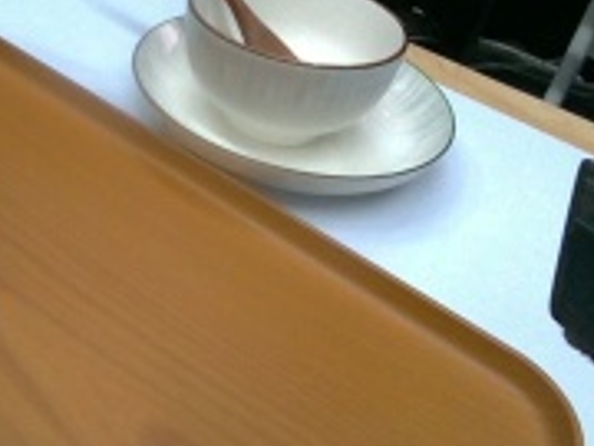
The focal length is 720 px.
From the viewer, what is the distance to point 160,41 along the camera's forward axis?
40.7 centimetres

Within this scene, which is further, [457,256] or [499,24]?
[499,24]

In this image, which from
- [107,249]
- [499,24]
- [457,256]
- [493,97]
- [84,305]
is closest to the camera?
[84,305]

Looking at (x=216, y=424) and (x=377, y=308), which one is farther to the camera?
(x=377, y=308)

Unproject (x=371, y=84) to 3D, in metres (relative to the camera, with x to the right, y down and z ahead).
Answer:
(0.034, -0.066, 0.342)

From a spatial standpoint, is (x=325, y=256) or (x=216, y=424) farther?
(x=325, y=256)

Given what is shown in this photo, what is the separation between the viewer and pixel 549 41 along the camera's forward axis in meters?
1.905

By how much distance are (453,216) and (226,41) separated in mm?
149

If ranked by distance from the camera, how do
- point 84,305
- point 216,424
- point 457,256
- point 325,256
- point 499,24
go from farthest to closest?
point 499,24, point 457,256, point 325,256, point 84,305, point 216,424

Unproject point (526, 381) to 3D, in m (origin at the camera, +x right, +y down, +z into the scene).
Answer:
(0.085, 0.059, 0.292)

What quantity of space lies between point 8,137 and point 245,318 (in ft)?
0.508

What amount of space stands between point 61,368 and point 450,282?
7.06 inches

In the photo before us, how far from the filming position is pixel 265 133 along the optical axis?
362 millimetres

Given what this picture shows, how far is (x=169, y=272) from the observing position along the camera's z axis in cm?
29.6

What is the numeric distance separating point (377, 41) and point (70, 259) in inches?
8.02

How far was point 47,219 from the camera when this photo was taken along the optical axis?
0.301 m

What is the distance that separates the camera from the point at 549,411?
285 mm

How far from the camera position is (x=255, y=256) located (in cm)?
31.8

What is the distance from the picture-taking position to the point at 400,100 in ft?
1.396

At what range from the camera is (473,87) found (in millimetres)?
568

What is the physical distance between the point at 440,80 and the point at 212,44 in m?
0.275

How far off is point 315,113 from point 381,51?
0.067 metres

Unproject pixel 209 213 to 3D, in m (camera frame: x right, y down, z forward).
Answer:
(-0.041, -0.005, 0.333)
